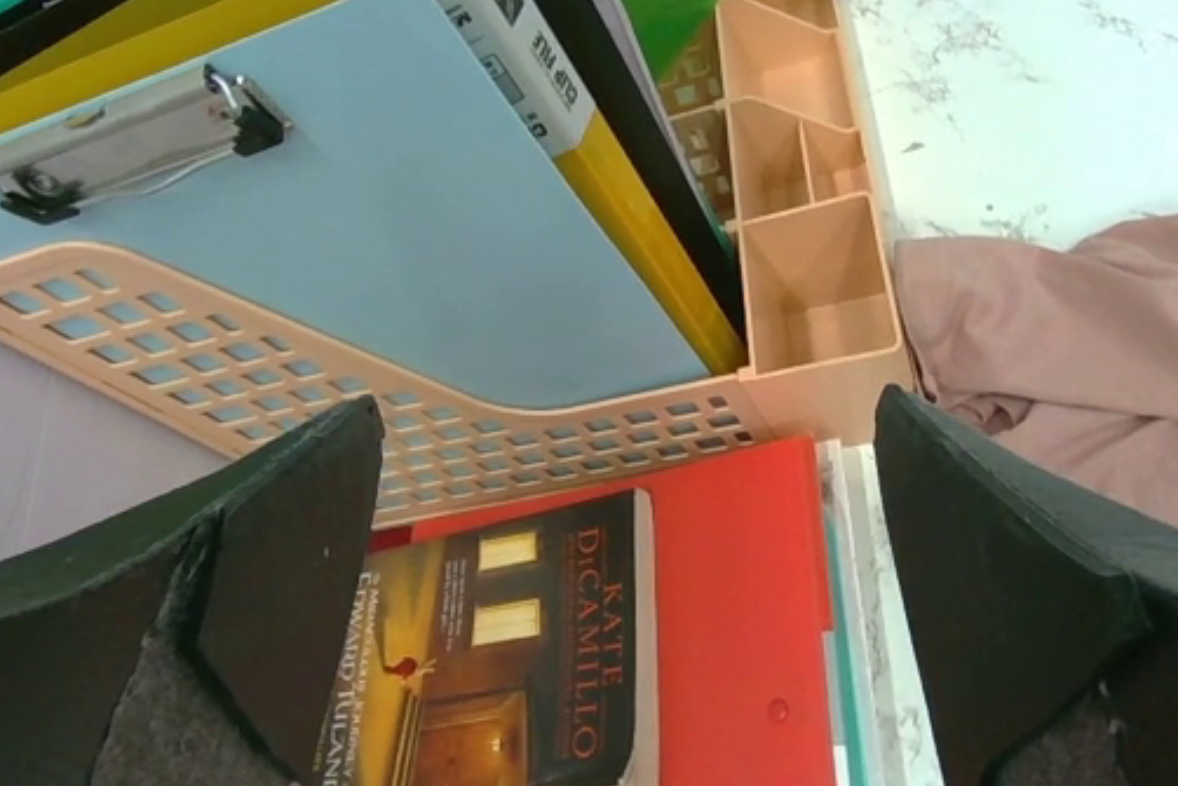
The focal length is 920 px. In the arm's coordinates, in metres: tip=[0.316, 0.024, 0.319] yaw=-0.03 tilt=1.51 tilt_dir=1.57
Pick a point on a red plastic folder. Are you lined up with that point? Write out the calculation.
Red plastic folder: pixel (740, 536)
Where the gripper would land if it went straight down: (919, 742)
Offset right in the image ~ -0.056 m
Offset up in the image ~ 0.081 m
Image right, in the arm's axes = (cos(yaw), sin(yaw)) = (cos(-0.03), sin(-0.03)) = (1.000, -0.030)
Image up, in the arm's axes = (-sin(yaw), cos(yaw)) = (0.030, 1.000)
Move = offset right * image right + offset up * image up = -0.056 * (1.000, -0.030) + 0.081 * (0.030, 1.000) = (-0.054, 0.083) m
Goal = tip + move = (0.316, 0.024) + (-0.054, 0.083) = (0.262, 0.107) m
Length of the move = sqrt((-0.054)**2 + 0.083**2) = 0.099 m
Lined up (within 0.02 m)? 0.099 >= 0.02, so no
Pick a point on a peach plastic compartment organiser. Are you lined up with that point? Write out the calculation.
Peach plastic compartment organiser: pixel (186, 353)
Where the gripper would land if it went straight down: (919, 742)
Offset right in the image ~ -0.232 m
Offset up in the image ~ 0.125 m
Image right, in the arm's axes = (cos(yaw), sin(yaw)) = (cos(-0.03), sin(-0.03)) = (1.000, -0.030)
Image up, in the arm's axes = (-sin(yaw), cos(yaw)) = (0.030, 1.000)
Move = offset right * image right + offset up * image up = -0.232 * (1.000, -0.030) + 0.125 * (0.030, 1.000) = (-0.228, 0.132) m
Goal = tip + move = (0.316, 0.024) + (-0.228, 0.132) = (0.088, 0.156) m
Length of the move = sqrt((-0.228)**2 + 0.132**2) = 0.263 m
Lined up (within 0.02 m)? 0.263 >= 0.02, so no
